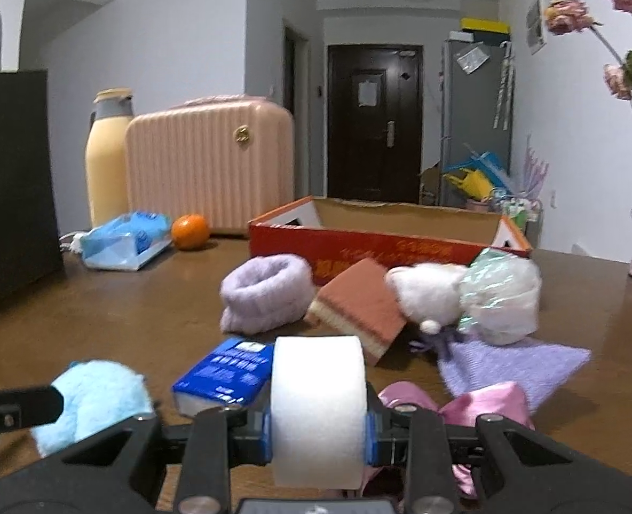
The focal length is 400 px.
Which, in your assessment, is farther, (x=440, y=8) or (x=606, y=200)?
(x=440, y=8)

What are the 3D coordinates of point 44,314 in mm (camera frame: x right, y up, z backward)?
(-325, -61, -392)

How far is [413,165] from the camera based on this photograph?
185.22 inches

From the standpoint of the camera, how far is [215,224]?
681 millimetres

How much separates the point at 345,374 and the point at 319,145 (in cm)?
482.2

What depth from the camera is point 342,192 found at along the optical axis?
505.6cm

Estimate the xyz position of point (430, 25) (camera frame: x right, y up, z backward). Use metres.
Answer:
(1.353, 2.819, -4.073)

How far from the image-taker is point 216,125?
0.628 metres

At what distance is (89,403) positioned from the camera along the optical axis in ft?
0.649

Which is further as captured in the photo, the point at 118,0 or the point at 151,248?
the point at 118,0

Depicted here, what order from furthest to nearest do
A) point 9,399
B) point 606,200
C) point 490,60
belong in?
point 490,60, point 606,200, point 9,399

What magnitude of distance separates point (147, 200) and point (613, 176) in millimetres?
1366

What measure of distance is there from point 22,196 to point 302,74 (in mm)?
4054

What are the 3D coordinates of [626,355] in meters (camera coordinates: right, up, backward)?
(0.312, -0.089, -0.300)

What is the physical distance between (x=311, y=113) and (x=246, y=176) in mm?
3954

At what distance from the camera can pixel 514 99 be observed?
2.611m

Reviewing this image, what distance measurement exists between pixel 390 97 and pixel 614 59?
381.3cm

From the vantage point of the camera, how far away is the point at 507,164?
9.272ft

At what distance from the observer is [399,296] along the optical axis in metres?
0.301

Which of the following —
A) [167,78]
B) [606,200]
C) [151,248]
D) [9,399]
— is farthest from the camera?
[167,78]

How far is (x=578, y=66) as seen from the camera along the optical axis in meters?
1.279

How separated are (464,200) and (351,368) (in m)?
3.019
